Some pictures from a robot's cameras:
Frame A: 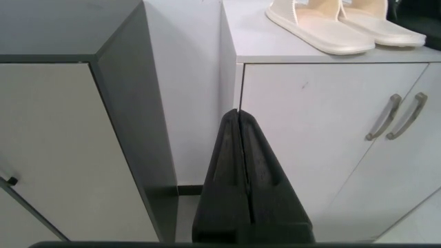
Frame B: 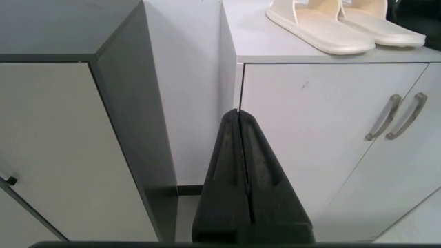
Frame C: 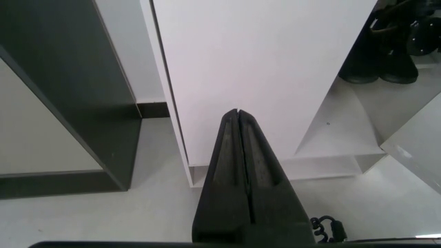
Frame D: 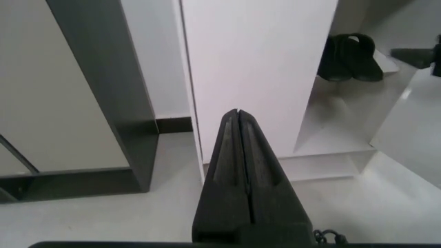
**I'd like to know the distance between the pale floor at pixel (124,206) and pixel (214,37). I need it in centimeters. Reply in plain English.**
The direct distance between the pale floor at pixel (124,206) and pixel (214,37) works out to 39.9 centimetres.

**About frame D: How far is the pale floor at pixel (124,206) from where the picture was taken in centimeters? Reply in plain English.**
The estimated depth of the pale floor at pixel (124,206) from the camera is 47.9 centimetres.

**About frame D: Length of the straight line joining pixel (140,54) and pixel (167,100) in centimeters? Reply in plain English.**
Pixel (167,100) lies at a distance from pixel (140,54) of about 12.9 centimetres.

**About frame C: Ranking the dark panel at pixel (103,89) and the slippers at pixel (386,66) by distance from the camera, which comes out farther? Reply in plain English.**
Between the dark panel at pixel (103,89) and the slippers at pixel (386,66), the object deeper in the scene is the dark panel.

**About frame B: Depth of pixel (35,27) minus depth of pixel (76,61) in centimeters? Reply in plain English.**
Along the depth axis, pixel (35,27) lies beyond pixel (76,61) by 4.1 centimetres.

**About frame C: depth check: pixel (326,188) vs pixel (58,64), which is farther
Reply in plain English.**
Measured from the camera, the farther of pixel (326,188) and pixel (58,64) is pixel (326,188).

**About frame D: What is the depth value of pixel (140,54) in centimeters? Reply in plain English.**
The camera is separated from pixel (140,54) by 48.2 centimetres.

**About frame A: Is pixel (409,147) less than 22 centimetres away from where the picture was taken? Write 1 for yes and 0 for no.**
0

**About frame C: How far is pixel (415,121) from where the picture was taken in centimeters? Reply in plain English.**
From the lens, pixel (415,121) is about 33.0 centimetres away.

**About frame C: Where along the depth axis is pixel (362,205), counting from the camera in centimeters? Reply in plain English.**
From the look of it, pixel (362,205) is 44.4 centimetres from the camera.

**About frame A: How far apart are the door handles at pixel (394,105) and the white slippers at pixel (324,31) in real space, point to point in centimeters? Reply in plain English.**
Going straight from the door handles at pixel (394,105) to the white slippers at pixel (324,31) covers 11.4 centimetres.

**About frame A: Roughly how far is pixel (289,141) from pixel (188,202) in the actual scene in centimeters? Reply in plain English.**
Measured in 3D, the distance from pixel (289,141) to pixel (188,202) is 47.8 centimetres.

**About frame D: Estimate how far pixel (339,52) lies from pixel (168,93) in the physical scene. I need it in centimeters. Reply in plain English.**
The distance of pixel (168,93) from pixel (339,52) is about 37.2 centimetres.

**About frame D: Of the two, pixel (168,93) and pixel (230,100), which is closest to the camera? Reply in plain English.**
Looking at pixel (168,93) and pixel (230,100), the camera sits closer to pixel (230,100).

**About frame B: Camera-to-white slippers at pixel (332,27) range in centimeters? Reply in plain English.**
The white slippers at pixel (332,27) appear at a camera distance of 21.3 centimetres.

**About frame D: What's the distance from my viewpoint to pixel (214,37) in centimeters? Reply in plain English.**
From the look of it, pixel (214,37) is 26.9 centimetres from the camera.

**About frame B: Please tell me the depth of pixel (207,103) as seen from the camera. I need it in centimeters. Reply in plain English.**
Pixel (207,103) appears at a camera distance of 46.2 centimetres.

